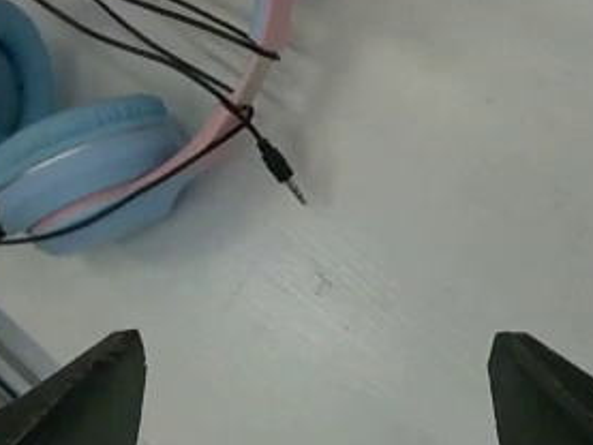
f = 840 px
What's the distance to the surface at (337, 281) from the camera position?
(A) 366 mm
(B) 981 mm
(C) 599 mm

(A)

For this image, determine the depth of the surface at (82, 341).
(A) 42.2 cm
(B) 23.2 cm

(A)

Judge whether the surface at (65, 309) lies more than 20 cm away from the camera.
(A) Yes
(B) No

(A)

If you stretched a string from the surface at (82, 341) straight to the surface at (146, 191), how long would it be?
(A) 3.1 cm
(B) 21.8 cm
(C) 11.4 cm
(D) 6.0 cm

(C)

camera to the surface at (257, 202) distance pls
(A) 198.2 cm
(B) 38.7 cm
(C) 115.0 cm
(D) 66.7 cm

(B)

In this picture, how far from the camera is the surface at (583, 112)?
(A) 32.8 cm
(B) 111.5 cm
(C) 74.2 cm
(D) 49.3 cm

(A)

